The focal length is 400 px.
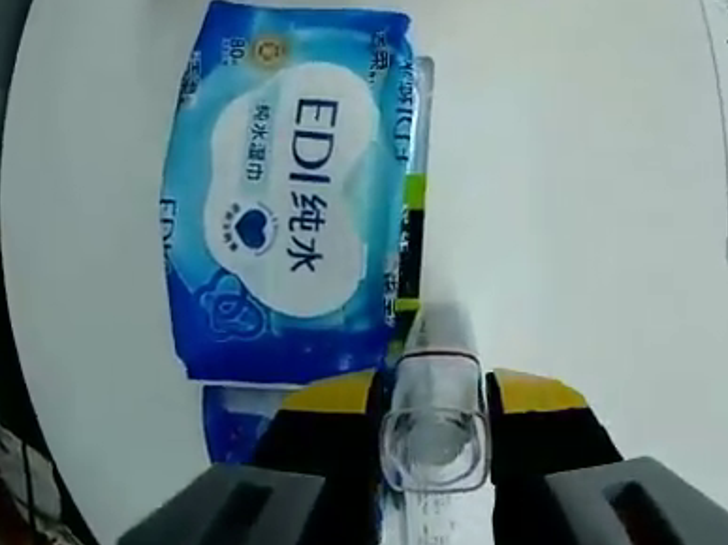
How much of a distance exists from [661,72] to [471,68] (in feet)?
0.428

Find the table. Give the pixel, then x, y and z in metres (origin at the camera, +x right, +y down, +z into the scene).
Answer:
(582,134), at (0.120, -0.074, 0.185)

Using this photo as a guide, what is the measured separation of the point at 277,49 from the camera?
0.154 m

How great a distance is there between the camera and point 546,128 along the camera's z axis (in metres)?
0.187

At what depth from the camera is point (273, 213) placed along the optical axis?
0.163m

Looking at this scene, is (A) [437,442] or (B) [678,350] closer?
(A) [437,442]

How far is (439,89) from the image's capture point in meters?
0.188

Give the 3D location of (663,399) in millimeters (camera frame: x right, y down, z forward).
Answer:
(197, 100, 208)

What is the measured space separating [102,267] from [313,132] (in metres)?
0.174

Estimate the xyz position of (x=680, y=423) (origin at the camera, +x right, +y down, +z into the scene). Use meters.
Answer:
(0.221, 0.128, 0.210)

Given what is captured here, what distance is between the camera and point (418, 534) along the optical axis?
0.164 meters

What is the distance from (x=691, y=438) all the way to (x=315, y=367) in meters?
0.286

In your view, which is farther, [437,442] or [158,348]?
[158,348]

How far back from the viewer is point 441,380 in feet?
0.350

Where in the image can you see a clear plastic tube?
(433, 433)

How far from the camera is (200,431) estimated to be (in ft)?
0.762

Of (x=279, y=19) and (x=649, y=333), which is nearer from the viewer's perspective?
(x=279, y=19)

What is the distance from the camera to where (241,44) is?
0.154 meters

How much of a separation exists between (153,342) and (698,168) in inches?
14.37
